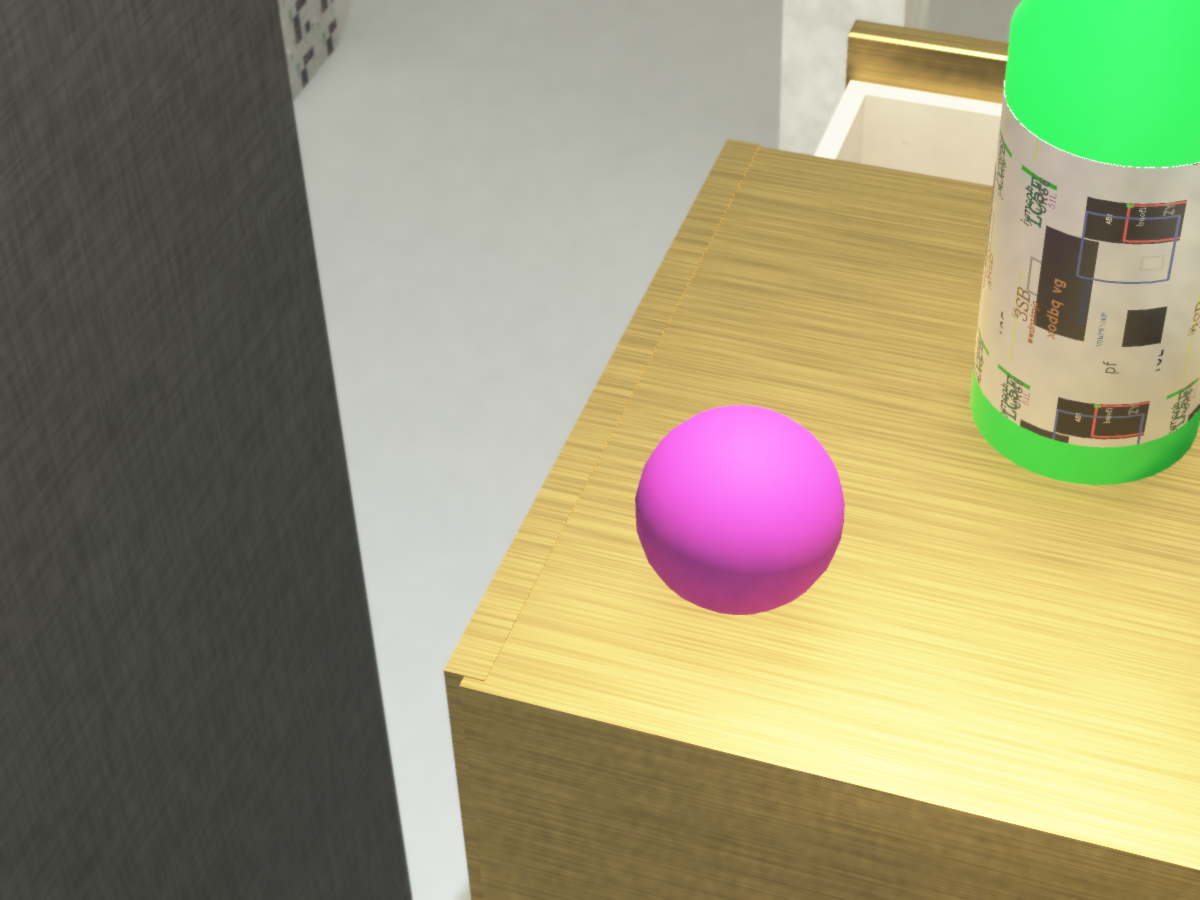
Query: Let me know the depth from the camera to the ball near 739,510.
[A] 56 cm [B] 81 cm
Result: A
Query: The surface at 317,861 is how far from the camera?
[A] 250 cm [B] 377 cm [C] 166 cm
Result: C
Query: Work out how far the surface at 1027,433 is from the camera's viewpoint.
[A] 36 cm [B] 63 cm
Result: B
